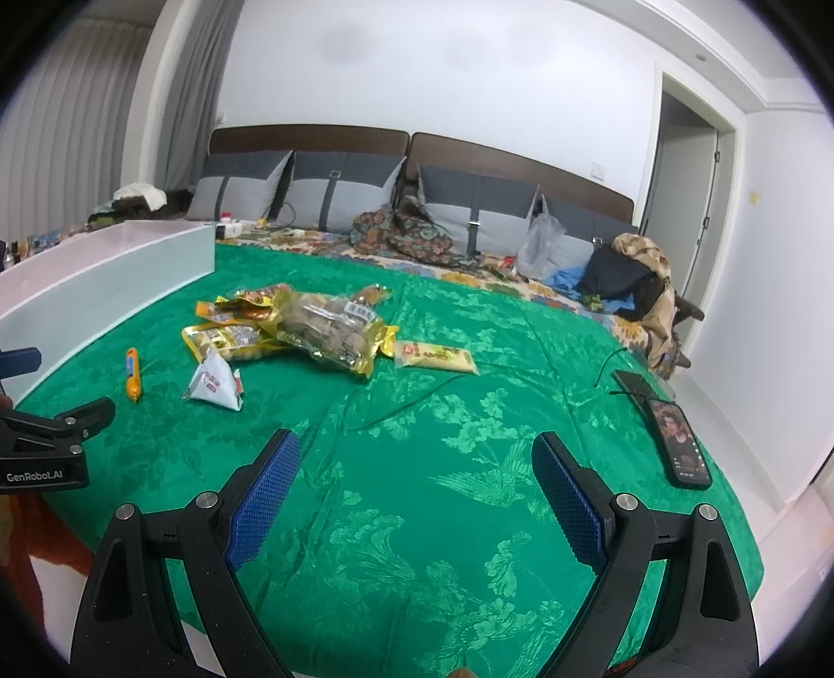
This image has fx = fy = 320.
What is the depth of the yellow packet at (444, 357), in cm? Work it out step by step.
Real size ≈ 9.9 cm
Endpoints: (394, 353), (473, 360)
Size in pixels = √((473 - 394)² + (360 - 353)²) = 79 px
Distance = focal length · real size / size in pixels = 320 · 9.9 / 79 = 40.1 cm
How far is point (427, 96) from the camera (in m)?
1.319
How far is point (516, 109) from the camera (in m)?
1.299
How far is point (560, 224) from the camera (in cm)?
120.5
